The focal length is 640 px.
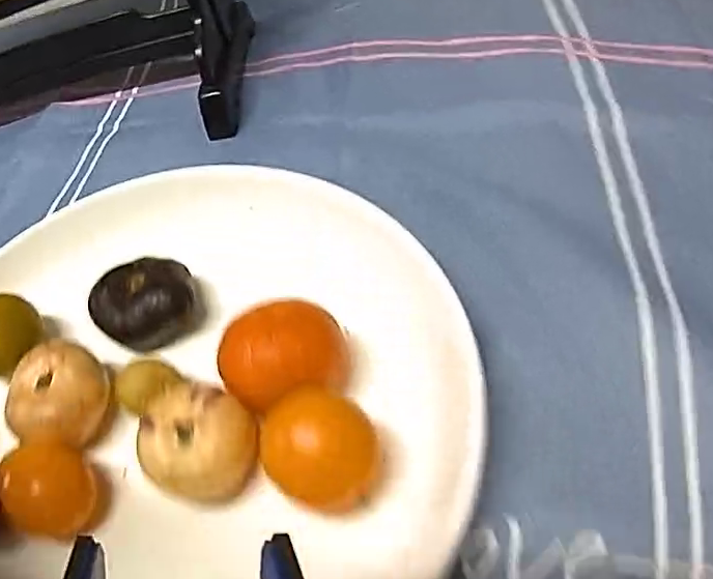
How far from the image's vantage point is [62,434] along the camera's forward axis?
0.700 feet

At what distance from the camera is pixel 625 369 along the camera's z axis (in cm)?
21.9

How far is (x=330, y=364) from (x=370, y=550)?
2.48 inches

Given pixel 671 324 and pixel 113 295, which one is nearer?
pixel 671 324

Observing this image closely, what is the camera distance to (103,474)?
22.2cm

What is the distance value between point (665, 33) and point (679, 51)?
0.021 meters

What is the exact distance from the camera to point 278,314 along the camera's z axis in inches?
8.50

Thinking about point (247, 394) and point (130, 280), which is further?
point (130, 280)

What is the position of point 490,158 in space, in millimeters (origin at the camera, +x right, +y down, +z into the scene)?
(66, -63, 298)

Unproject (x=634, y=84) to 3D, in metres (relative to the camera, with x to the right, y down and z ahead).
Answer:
(0.158, -0.115, 0.316)

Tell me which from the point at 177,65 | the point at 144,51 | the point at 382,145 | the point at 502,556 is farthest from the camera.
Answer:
the point at 177,65

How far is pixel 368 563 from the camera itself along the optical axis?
185 millimetres

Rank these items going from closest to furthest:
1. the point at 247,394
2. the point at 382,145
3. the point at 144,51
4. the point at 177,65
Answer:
the point at 247,394, the point at 382,145, the point at 144,51, the point at 177,65

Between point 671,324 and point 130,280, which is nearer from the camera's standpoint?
point 671,324

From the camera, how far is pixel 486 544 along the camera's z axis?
0.628ft

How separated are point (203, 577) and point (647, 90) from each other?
318mm

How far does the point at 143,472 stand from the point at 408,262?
4.77 inches

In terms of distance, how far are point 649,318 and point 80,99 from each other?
40.5 centimetres

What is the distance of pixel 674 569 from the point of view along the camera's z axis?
172 mm

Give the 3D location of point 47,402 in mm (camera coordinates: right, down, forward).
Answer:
(-115, 41, 215)

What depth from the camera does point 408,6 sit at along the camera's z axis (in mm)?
408

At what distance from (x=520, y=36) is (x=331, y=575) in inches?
12.50

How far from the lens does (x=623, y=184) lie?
10.73 inches
